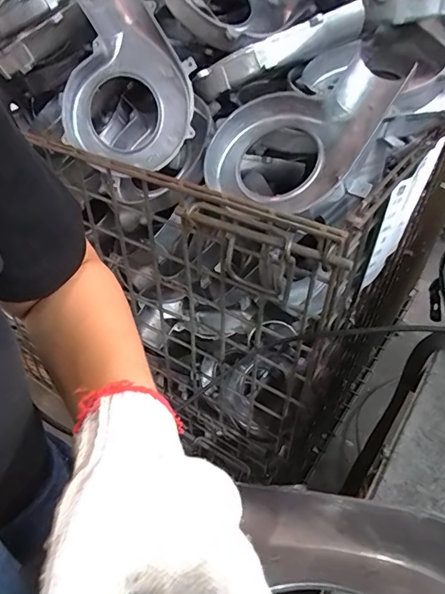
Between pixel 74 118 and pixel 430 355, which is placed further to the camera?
pixel 74 118

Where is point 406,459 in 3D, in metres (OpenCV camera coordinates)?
(0.138, 0.122, 0.325)

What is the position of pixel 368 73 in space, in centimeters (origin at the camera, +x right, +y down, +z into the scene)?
(14.8, -22.7, 46.0)

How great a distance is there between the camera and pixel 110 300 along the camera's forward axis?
29.3 centimetres

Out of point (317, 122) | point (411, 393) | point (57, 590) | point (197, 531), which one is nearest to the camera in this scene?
point (57, 590)

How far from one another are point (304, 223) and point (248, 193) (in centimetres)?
10.4

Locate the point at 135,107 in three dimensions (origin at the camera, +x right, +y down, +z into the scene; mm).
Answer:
(-113, -242, 563)

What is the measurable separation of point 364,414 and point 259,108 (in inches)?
39.38

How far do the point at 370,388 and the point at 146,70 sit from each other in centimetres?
105.3

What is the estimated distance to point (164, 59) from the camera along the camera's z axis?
516 mm

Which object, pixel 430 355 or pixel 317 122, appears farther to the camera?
pixel 317 122

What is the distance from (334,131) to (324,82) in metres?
0.15

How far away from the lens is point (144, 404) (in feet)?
0.67

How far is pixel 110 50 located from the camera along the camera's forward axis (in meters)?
0.51

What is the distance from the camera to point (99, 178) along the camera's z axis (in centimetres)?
54.1

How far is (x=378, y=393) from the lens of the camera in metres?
1.23

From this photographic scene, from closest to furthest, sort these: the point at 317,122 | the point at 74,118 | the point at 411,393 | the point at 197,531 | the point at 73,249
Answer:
1. the point at 197,531
2. the point at 73,249
3. the point at 411,393
4. the point at 317,122
5. the point at 74,118

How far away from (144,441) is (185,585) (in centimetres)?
6.3

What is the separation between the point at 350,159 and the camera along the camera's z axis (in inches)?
16.69

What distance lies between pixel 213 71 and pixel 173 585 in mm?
521

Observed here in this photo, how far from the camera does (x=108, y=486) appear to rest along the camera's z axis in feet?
0.54

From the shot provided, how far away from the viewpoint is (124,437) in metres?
0.18

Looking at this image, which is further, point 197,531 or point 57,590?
point 197,531
